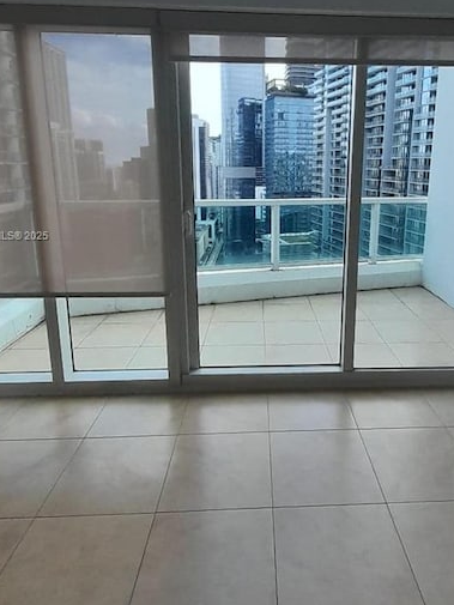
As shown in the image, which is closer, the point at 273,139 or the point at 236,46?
the point at 236,46

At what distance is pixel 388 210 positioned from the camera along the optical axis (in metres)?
3.92

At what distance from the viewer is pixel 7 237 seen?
7.79 ft

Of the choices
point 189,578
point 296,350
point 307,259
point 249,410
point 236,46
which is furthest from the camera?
point 307,259

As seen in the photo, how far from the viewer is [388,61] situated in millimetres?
1920

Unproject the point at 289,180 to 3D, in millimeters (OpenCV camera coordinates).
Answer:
(524, -1024, 3141)

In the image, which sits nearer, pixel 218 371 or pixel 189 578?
pixel 189 578

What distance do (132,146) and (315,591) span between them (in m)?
2.12

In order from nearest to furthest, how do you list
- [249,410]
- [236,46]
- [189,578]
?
[189,578] < [236,46] < [249,410]

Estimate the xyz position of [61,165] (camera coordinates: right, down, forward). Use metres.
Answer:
(-0.89, -0.77, 2.22)

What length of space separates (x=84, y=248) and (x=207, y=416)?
1196 millimetres

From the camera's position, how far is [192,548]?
67.9 inches

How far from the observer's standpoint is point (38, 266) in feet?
7.97

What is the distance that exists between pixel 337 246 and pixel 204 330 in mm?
1342

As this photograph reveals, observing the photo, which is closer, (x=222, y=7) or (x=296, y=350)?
(x=222, y=7)

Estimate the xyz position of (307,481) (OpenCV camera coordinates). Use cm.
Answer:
(39, 79, 197)

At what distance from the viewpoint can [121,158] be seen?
2200 mm

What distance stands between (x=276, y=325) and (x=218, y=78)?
2099 millimetres

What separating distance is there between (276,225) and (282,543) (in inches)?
112

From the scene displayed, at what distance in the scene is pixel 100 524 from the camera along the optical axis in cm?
188

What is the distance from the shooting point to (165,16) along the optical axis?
6.28ft

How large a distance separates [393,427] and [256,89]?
223 centimetres

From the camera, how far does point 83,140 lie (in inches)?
85.4
